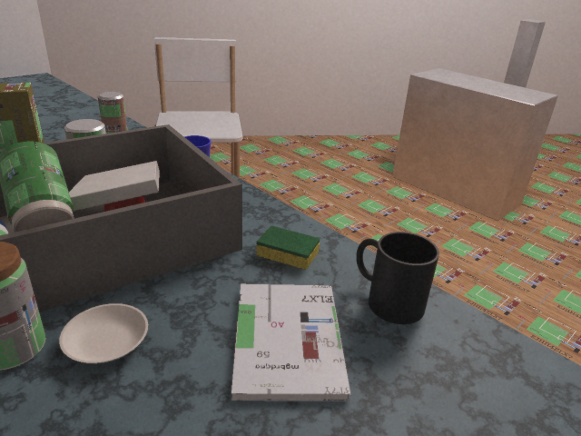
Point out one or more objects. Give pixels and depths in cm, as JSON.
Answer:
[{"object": "book", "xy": [289, 345], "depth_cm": 58.5}, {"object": "jar", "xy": [34, 186], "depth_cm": 59.4}, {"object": "box", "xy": [115, 185], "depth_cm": 69.4}, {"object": "mug", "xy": [398, 279], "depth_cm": 61.2}]

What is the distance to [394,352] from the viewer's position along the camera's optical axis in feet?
1.967

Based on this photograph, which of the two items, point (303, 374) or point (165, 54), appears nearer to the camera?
point (303, 374)

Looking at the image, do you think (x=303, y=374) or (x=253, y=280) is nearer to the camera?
(x=303, y=374)

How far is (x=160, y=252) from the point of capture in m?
0.694

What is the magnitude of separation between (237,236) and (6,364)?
0.354m

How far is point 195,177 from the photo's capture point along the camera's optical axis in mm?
849

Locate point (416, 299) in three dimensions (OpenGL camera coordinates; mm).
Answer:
(166, -107, -626)

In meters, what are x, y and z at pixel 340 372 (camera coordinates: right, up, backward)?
(0.059, -0.180, -0.552)

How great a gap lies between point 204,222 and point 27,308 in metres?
0.264

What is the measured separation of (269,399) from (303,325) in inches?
4.56

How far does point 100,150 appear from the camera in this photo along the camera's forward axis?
0.870 m

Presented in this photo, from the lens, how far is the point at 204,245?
2.408ft

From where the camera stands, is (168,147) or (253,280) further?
(168,147)

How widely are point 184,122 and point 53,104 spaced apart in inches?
45.48

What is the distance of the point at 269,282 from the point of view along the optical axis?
709 mm

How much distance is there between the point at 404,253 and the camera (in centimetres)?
68.0

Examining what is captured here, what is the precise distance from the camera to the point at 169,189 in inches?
37.32
